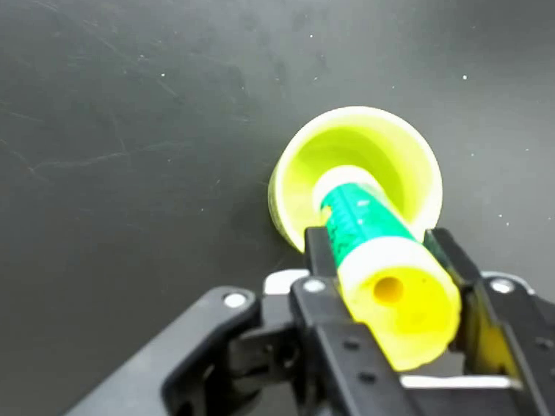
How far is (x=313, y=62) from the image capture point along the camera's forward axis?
0.367 metres

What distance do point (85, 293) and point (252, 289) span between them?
0.110 m

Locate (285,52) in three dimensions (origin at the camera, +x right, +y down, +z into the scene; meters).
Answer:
(0.005, -0.106, 0.366)

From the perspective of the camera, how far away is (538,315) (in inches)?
4.39

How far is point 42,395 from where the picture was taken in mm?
355

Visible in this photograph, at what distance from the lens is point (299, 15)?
1.203 feet

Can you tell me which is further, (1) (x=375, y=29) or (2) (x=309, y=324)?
(1) (x=375, y=29)

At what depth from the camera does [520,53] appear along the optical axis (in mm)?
378

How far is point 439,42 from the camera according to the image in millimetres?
373

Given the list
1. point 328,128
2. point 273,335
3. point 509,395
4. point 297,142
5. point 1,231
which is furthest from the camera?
point 1,231

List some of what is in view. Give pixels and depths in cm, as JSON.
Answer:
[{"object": "mug cup", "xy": [357, 135], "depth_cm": 30.4}, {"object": "glue stick", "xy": [360, 220], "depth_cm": 16.5}]

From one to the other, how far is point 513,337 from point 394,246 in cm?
4.8

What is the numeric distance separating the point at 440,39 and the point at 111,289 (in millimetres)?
282

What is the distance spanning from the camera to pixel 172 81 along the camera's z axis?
36.0 cm

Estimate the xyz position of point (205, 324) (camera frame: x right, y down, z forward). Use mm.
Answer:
(-15, 24, 110)

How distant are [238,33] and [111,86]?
9.2cm

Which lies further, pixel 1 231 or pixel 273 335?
pixel 1 231

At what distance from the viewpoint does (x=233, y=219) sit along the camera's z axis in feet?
1.191
